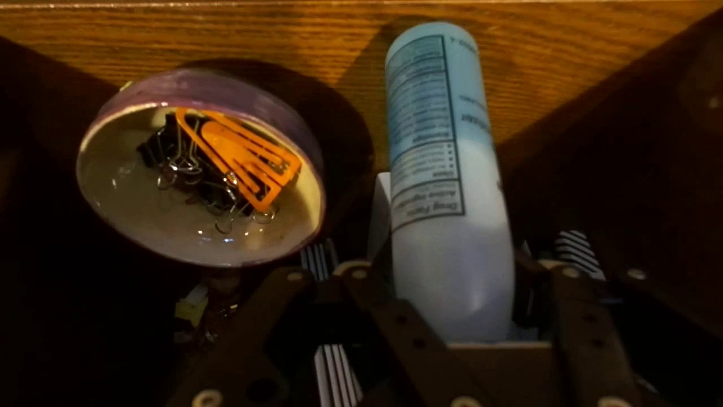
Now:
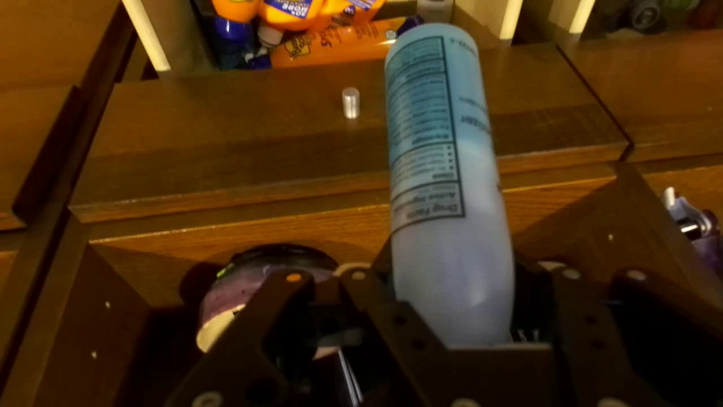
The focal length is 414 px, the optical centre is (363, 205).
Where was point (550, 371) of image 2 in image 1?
on the gripper
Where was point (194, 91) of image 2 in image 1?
out of view
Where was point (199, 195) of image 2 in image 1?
out of view
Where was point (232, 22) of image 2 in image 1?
out of view
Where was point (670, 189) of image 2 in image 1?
out of view
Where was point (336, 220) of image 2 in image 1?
[300, 26]
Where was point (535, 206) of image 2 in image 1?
[598, 48]
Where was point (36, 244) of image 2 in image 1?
out of view
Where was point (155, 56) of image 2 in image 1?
out of view
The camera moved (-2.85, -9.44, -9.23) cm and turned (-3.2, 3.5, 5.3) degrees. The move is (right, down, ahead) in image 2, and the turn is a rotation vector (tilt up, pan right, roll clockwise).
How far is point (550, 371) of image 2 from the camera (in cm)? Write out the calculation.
Match in image 1: it moves with the camera, so can't triangulate
Estimated depth: about 8.9 cm
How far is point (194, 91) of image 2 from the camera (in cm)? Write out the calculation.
Match in image 1: out of view, so can't triangulate
Estimated depth: about 30.6 cm
